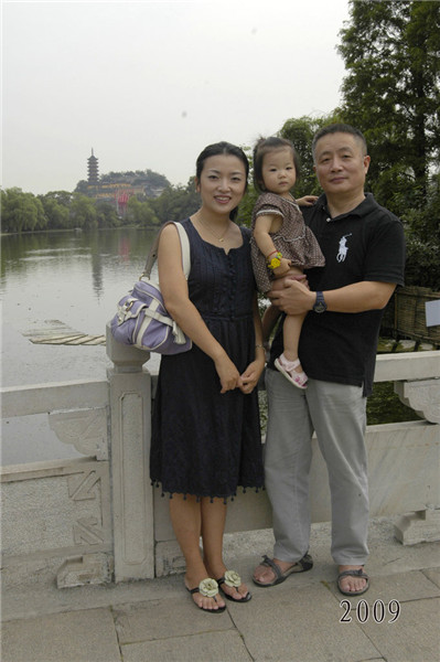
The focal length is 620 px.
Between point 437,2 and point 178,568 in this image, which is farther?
point 437,2

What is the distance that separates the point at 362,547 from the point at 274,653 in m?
0.51

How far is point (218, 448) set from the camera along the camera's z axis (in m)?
1.96

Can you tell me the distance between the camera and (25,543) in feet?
6.63

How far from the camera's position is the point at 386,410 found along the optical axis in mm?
6344

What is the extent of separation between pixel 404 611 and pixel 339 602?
202 mm

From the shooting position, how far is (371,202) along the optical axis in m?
1.95

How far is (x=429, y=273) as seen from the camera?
8852mm

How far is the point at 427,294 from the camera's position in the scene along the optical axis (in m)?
7.50

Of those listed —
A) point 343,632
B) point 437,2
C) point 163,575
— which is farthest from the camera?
point 437,2

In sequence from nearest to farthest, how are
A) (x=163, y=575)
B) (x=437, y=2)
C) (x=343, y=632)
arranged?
(x=343, y=632) → (x=163, y=575) → (x=437, y=2)

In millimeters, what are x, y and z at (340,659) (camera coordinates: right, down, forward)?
(335, 916, 1733)

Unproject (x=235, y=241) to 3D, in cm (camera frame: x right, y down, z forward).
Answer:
(5, -29, 201)

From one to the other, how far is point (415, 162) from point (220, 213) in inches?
461

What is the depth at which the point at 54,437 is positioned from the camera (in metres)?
6.03

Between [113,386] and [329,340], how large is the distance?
714 millimetres

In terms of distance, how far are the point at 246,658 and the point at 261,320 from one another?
3.41 ft

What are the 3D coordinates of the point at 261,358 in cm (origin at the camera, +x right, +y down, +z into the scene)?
(14, 9, 201)

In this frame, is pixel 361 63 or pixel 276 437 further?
pixel 361 63

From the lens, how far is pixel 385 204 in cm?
1155

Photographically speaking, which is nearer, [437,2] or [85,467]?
[85,467]

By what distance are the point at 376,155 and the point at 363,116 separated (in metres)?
0.87

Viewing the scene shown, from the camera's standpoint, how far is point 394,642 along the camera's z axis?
179cm
